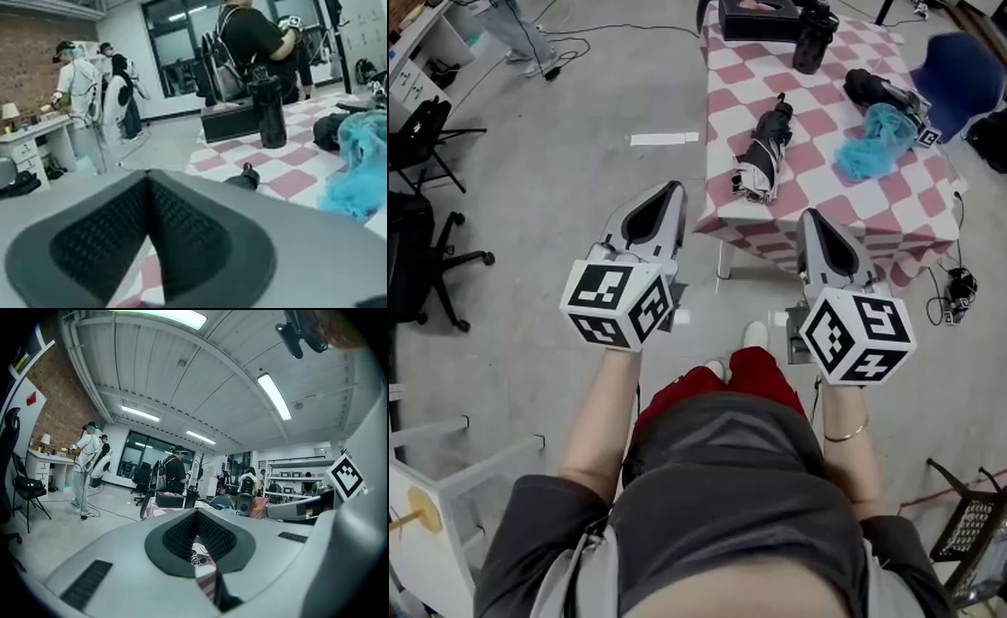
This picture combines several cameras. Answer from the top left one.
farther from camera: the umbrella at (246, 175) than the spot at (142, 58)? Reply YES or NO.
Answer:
NO.
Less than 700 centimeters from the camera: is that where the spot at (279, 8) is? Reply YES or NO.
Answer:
YES.
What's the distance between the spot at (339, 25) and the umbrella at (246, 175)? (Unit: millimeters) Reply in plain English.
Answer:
The estimated distance from the umbrella at (246, 175) to the spot at (339, 25) is 1961 millimeters.
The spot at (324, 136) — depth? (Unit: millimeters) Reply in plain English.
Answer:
From where the picture was taken, the spot at (324, 136) is about 517 millimeters away.
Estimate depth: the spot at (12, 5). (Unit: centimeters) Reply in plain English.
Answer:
The camera sees the spot at (12, 5) at a depth of 193.9 centimeters.
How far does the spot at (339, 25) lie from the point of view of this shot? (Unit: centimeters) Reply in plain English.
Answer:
The depth of the spot at (339, 25) is 159.6 centimeters.
